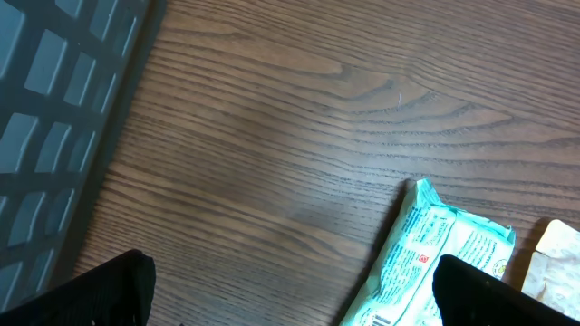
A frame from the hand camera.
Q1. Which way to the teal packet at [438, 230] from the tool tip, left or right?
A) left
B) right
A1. B)

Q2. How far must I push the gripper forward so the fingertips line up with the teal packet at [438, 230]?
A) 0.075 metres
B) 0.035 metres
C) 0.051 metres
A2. A)

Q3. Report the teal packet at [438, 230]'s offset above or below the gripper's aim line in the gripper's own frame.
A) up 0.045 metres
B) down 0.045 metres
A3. B)

